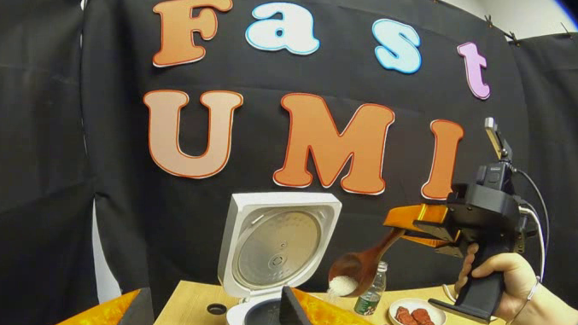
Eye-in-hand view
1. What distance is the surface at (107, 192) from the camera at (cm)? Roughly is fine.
The camera is 78 centimetres from the surface at (107, 192).
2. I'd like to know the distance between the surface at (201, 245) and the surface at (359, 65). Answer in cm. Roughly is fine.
Somewhere around 83 centimetres.
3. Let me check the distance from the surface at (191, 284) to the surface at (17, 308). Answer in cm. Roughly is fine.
Around 56 centimetres.
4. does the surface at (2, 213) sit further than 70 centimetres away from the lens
Nope.
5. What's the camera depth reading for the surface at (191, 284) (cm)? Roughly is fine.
77 centimetres.
